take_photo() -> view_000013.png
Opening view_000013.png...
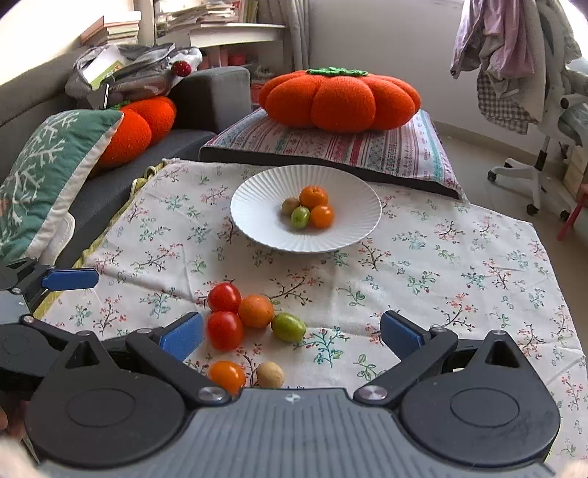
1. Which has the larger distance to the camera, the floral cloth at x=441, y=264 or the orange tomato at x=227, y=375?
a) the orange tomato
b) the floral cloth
b)
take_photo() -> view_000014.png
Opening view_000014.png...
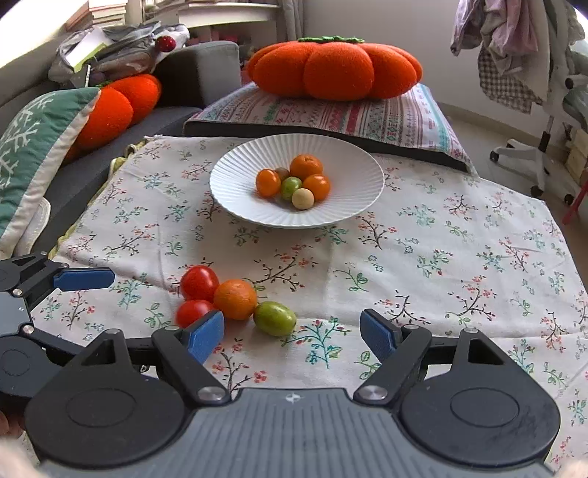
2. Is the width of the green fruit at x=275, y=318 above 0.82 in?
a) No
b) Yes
b)
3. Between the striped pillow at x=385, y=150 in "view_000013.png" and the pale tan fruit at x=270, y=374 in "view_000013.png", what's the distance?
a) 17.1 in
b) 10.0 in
a)
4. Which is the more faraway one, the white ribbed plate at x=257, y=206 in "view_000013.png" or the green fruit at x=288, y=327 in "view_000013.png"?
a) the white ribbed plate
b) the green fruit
a)
